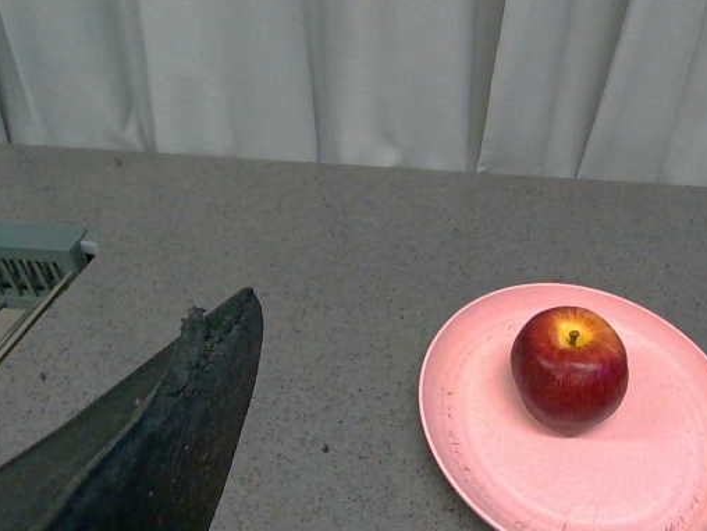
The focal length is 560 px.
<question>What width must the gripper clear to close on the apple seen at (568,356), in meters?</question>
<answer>0.075 m.</answer>
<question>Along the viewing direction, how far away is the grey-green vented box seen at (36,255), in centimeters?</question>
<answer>53.9 cm.</answer>
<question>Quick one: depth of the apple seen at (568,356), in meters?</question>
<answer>0.357 m.</answer>
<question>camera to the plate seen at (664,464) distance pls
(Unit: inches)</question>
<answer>14.7 in.</answer>
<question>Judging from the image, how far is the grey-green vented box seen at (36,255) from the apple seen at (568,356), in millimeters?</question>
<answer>512 mm.</answer>
